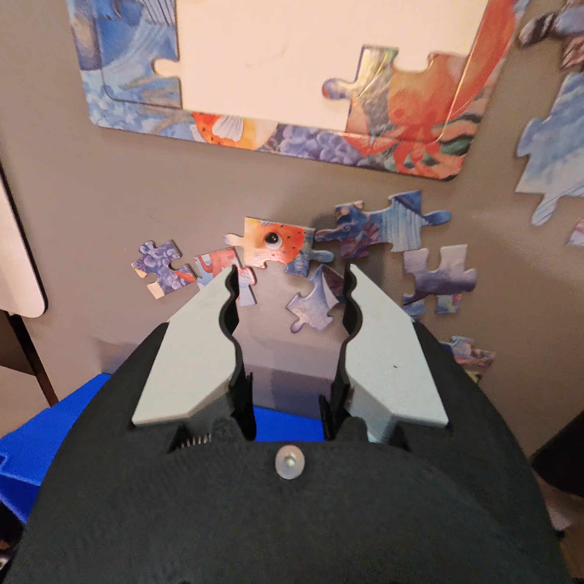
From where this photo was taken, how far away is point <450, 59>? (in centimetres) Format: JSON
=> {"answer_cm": 11.0}
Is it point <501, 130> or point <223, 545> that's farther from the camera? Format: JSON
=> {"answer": "point <501, 130>"}
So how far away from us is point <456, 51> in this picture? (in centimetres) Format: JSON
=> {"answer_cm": 10.9}
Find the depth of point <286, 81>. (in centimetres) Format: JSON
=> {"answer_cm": 12.6}
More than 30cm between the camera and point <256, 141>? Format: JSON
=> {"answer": false}
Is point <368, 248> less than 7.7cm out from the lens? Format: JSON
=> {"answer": false}
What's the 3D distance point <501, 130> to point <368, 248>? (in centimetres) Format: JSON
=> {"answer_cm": 8.2}
